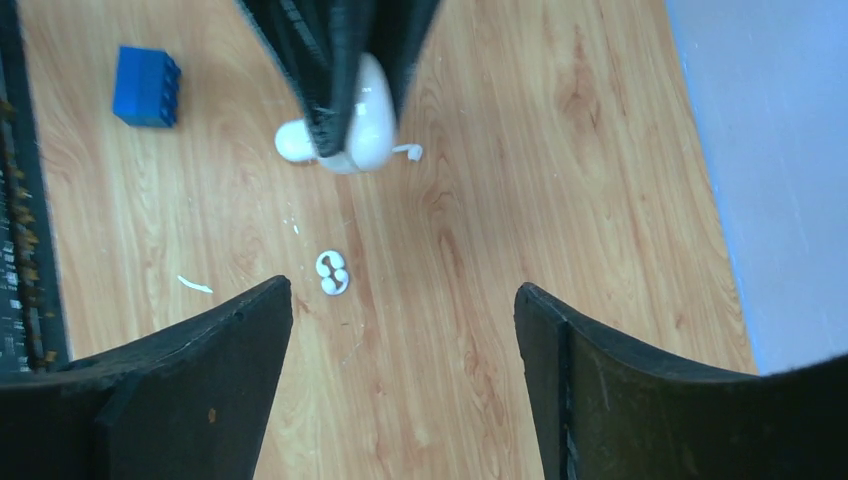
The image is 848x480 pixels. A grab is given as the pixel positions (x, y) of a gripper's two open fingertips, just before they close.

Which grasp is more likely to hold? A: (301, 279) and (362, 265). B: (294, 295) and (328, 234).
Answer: A

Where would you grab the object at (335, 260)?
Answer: [[306, 278], [357, 266]]

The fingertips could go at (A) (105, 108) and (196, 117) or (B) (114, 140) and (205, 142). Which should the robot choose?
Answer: A

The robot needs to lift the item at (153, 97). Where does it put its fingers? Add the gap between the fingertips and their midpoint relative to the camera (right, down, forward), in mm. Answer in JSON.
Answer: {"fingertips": [[123, 131], [182, 59]], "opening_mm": 89, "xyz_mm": [-255, -137, 408]}

